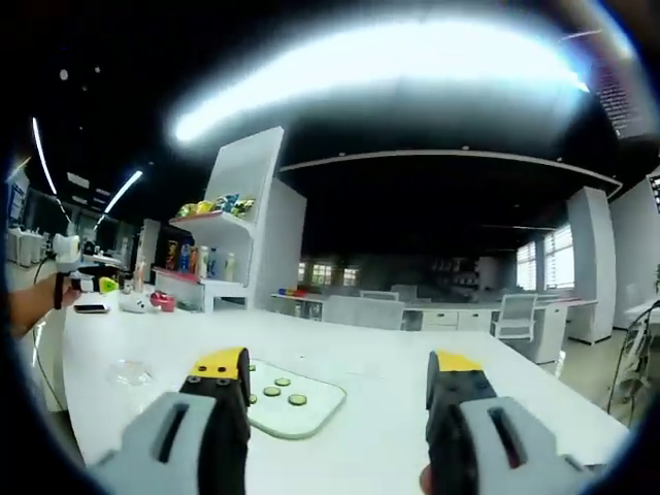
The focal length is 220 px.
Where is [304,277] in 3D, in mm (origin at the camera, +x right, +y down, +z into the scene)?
(-774, 623, 4517)

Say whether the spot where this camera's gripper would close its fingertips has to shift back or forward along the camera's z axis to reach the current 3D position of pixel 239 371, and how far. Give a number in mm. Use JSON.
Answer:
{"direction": "back", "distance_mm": 49}

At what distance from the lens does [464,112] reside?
6.069 ft

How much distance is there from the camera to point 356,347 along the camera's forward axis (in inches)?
27.95

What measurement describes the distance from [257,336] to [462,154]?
2853mm

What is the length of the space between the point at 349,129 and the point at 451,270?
3.150m

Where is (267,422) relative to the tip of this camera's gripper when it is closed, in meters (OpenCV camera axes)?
(-0.117, 0.194, 0.096)

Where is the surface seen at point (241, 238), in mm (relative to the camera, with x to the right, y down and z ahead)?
(-633, -61, 1281)

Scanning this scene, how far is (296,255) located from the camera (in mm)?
3952

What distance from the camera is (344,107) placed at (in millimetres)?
2170

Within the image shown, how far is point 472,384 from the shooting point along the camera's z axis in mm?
61

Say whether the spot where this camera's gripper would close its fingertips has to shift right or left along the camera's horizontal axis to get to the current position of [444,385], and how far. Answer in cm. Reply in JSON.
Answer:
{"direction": "right", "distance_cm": 3.0}

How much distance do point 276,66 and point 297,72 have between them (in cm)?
20.0

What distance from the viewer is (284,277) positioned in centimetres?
355.1

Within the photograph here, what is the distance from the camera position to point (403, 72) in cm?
157.1

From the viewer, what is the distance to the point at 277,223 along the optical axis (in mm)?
3442

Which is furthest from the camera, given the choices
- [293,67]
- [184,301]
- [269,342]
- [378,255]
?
[378,255]

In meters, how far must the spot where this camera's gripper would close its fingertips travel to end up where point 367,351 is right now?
0.613

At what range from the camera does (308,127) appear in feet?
8.286

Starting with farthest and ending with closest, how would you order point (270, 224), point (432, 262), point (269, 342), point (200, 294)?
point (432, 262) > point (270, 224) > point (200, 294) > point (269, 342)

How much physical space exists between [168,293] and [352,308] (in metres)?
1.152

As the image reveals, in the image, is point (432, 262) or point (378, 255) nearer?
point (432, 262)

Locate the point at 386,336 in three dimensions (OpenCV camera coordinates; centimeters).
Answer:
(19.6, 38.7, 88.6)

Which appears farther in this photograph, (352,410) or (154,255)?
(154,255)

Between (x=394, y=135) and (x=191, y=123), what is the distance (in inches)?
103.75

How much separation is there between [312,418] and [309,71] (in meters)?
2.150

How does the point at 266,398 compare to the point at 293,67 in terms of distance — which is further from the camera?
the point at 293,67
